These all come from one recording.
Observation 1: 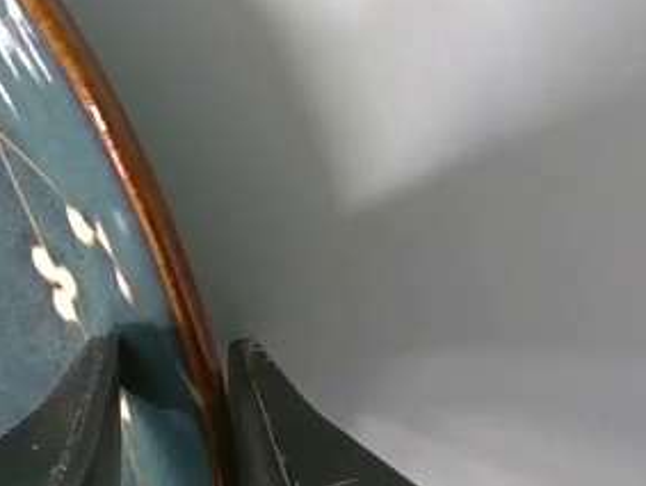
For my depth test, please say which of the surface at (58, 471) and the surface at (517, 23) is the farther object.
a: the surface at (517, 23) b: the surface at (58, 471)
a
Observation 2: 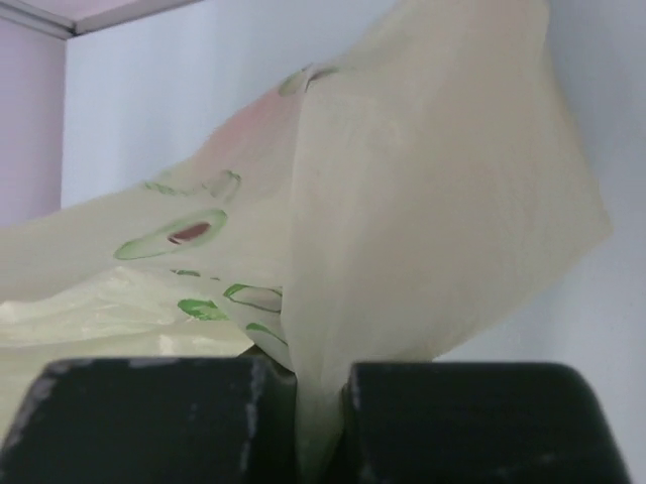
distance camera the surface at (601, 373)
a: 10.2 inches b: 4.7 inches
a
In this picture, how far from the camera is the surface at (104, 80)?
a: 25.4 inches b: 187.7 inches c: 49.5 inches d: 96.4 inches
a
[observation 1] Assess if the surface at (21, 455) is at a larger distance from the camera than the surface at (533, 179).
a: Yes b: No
b
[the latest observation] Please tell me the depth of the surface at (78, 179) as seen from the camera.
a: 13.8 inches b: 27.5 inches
b
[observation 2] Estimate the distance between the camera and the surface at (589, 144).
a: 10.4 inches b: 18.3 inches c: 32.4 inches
a
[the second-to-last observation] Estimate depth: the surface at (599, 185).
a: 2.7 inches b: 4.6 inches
b
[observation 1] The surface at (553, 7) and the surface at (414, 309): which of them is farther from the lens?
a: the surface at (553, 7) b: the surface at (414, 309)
b
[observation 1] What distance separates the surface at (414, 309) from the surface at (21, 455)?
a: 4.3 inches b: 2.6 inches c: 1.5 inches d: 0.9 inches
b
